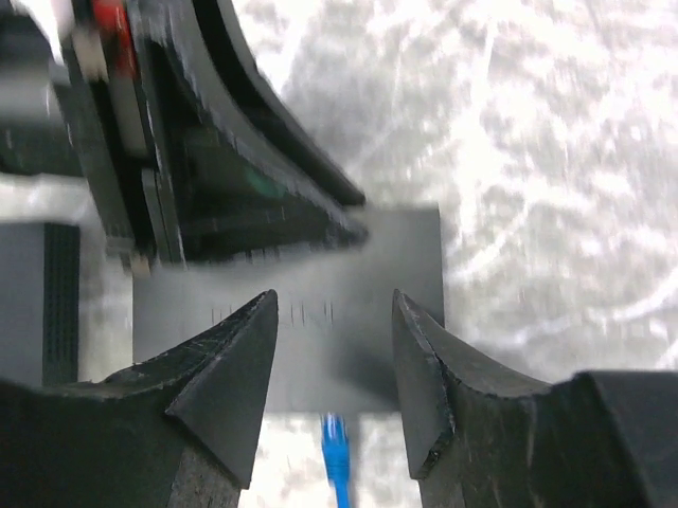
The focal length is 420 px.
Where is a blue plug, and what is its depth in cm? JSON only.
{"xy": [334, 439], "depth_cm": 21.2}
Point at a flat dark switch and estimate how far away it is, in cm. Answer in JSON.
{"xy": [408, 254], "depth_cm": 19.8}
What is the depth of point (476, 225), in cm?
21.9
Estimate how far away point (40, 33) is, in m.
0.132
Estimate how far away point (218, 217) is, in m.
0.165
